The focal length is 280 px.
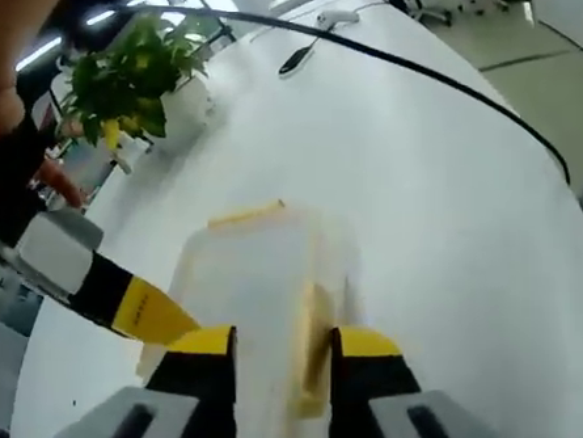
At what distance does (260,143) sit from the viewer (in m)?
0.392

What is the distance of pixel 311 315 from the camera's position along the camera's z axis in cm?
11.7

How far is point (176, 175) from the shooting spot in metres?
0.497

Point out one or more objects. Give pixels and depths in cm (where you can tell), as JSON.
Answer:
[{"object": "clear plastic container", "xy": [256, 276]}, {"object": "potted plant", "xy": [126, 72], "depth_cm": 39.7}, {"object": "black cable", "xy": [422, 70]}]

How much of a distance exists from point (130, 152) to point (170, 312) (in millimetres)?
783

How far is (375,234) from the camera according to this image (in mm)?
208

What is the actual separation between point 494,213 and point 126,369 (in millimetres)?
400

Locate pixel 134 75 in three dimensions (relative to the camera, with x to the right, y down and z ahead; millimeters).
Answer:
(-295, -265, 405)

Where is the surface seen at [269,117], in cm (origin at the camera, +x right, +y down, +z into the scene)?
(-3.6, -16.7, 43.3)

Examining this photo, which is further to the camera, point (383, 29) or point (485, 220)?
point (383, 29)

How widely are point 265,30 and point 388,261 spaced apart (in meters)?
1.390

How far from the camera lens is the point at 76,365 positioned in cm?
31.3

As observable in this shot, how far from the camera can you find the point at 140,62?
396 millimetres

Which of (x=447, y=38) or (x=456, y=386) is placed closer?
(x=456, y=386)

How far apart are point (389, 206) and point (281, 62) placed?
564 millimetres

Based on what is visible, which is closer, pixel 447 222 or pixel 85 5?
pixel 447 222

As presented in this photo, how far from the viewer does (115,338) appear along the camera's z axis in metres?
0.297

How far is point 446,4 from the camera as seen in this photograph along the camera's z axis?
2049mm
